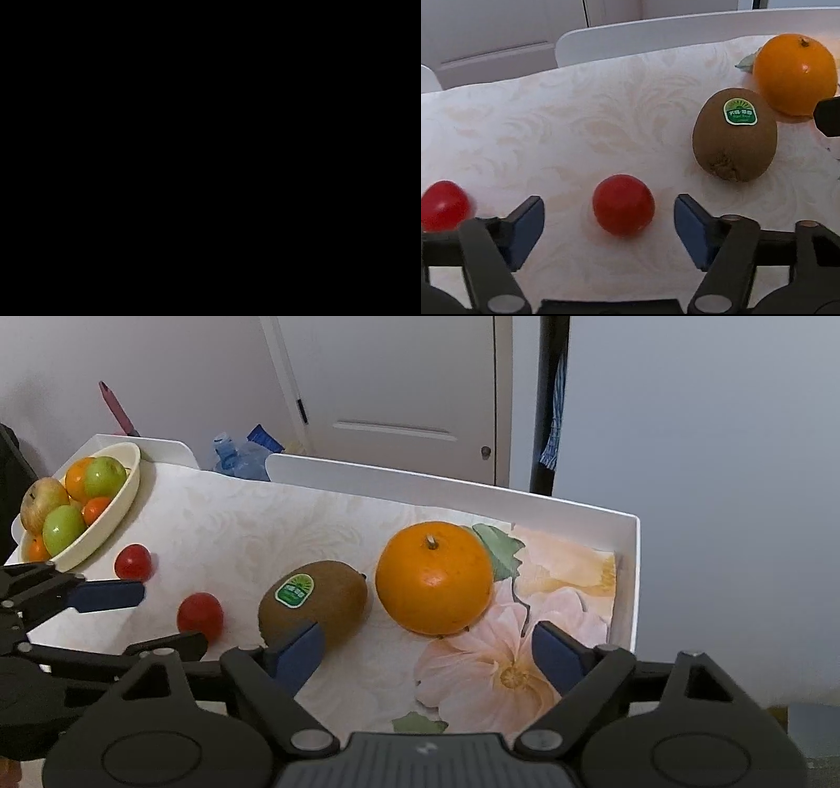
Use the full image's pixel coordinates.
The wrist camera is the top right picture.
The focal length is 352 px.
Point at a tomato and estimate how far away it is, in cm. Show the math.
Pixel: (623, 205)
Endpoints: (600, 182), (645, 228)
Apparent size = √((645 - 600)² + (228 - 182)²) = 64 px
Physical size ≈ 3.3 cm
Distance = focal length · physical size / apparent size = 352 · 3.3 / 64 = 18.1 cm
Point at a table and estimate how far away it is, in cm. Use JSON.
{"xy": [540, 118], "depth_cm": 24.7}
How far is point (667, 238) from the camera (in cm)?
17.8
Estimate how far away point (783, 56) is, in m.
0.20
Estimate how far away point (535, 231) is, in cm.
12.4
